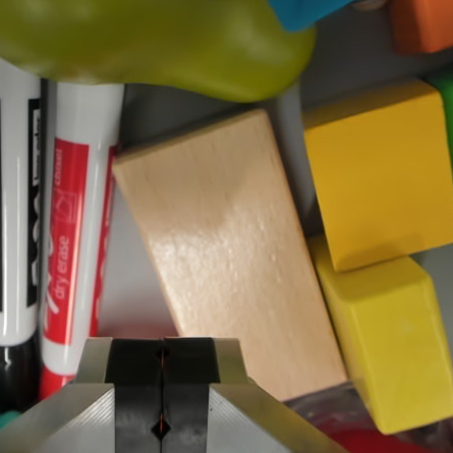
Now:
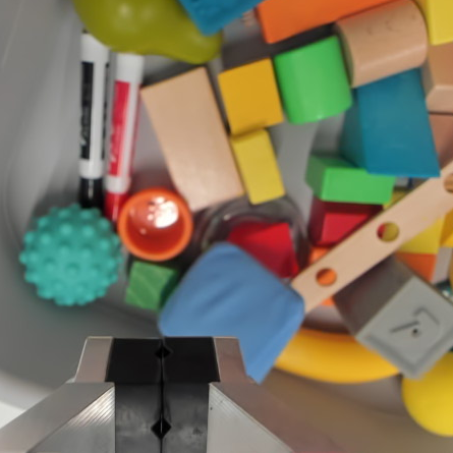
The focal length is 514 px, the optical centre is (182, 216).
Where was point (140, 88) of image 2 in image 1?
[114, 155]
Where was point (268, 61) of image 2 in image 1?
[435, 97]
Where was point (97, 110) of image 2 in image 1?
[14, 205]
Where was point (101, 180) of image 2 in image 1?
[32, 343]
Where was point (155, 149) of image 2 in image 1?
[149, 276]
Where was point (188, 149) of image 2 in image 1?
[224, 291]
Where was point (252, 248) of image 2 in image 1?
out of view
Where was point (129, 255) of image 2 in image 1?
out of view
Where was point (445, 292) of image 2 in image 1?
out of view
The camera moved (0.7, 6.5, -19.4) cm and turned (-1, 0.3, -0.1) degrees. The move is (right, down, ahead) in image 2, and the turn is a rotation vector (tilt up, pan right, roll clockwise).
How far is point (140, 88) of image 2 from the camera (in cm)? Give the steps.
Same point in image 1: (114, 155)
Lens distortion: small
Corrected for the turn = (114, 155) rotated by (1, -0.3, 0.1) degrees = (111, 146)
Parallax in y = 146 - 88 = 58 px
Pixels from centre = 146 - 216 = -70 px
Depth = (focal length * move down - pixels from centre * move ahead) / parallax = (514 * 6.5 - (-70) * (-19.4)) / 58 = (3341 - 1358) / 58 = 1983 / 58 = 34.2 cm
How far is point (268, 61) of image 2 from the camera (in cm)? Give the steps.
Same point in image 1: (435, 97)
Lens distortion: small
Corrected for the turn = (435, 97) rotated by (1, -0.3, 0.1) degrees = (433, 88)
Parallax in x = 433 - 268 = 165 px
Pixels from centre = 433 - 182 = 251 px
Depth = (focal length * move right - pixels from centre * move ahead) / parallax = (514 * 0.7 - 251 * (-19.4)) / 165 = (359.8 - (-4869.4)) / 165 = 5229.2 / 165 = 31.7 cm
